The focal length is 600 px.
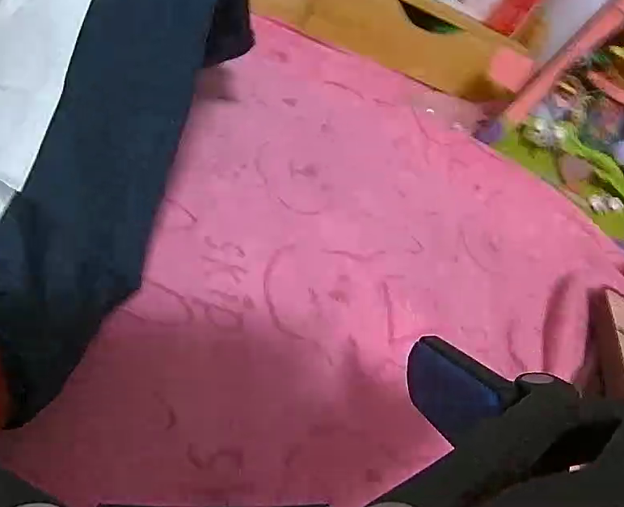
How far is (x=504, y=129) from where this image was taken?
48.3cm

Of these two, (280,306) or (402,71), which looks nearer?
(280,306)

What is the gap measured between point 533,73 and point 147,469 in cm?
47.8

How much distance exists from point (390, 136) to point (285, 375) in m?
0.274

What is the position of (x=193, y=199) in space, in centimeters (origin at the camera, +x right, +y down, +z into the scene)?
(-5.0, -2.3, 25.1)

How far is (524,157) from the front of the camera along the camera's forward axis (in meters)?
0.484

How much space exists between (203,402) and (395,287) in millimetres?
120

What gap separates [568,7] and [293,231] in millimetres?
462

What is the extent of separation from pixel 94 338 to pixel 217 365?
38mm

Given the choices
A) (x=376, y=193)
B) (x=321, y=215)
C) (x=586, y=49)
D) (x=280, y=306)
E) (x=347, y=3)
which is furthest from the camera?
(x=347, y=3)

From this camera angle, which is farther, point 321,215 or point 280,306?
point 321,215

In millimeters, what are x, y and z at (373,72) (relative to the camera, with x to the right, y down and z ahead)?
(61, -168, 552)

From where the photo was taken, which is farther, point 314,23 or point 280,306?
point 314,23

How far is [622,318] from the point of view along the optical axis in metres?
0.303

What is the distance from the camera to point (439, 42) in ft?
1.887

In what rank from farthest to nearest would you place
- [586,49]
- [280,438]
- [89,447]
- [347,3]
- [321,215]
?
[347,3], [586,49], [321,215], [280,438], [89,447]

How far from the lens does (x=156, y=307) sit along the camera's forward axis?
0.620ft

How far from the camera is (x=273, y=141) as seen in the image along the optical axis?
0.338m

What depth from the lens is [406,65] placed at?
0.586 metres

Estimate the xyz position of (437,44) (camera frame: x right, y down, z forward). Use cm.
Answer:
(13.1, -20.5, 57.6)

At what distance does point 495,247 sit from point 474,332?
0.103 meters

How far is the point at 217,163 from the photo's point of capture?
0.948ft

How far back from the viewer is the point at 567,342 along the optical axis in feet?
0.936
